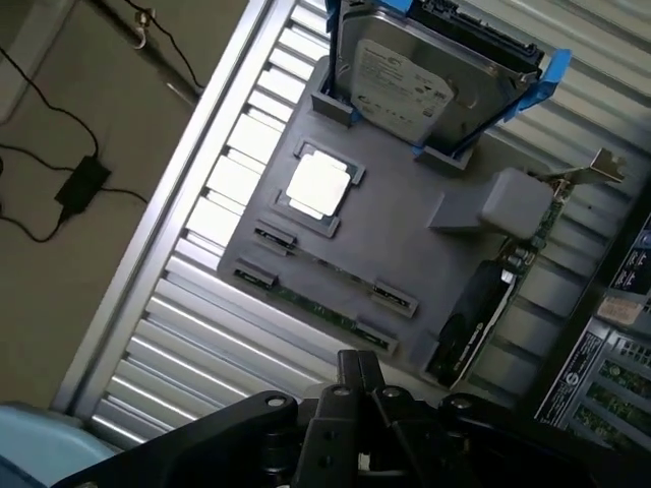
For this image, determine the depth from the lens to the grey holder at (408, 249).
0.333 metres.

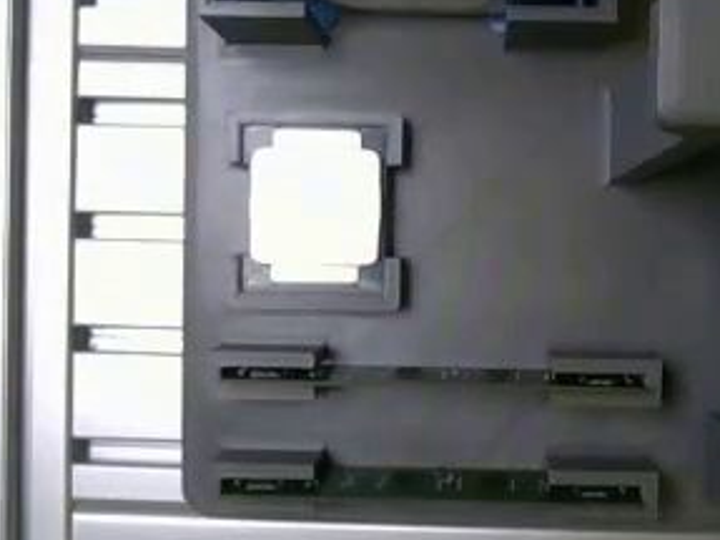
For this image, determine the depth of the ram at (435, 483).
0.332 metres.

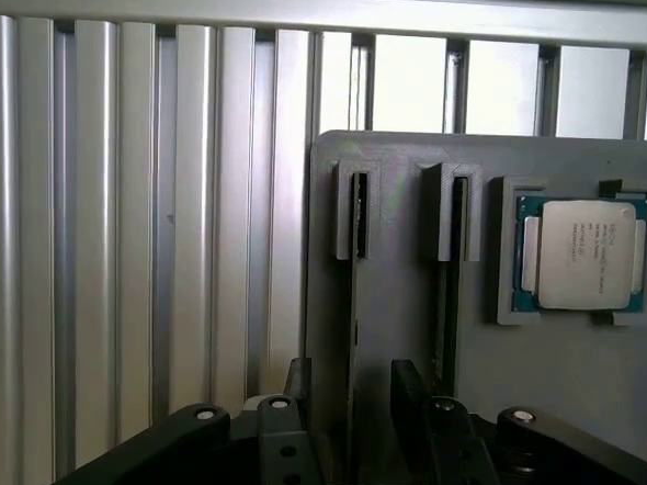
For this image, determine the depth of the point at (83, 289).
0.177 metres.

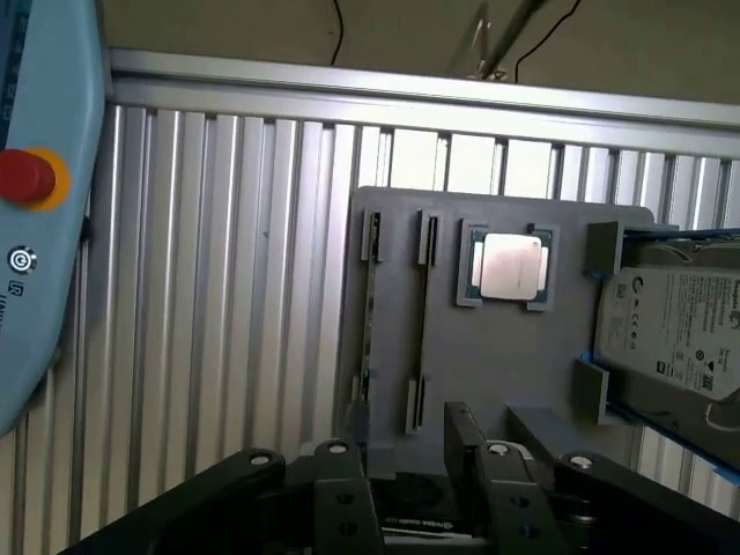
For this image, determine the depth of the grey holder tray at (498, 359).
0.313 metres.

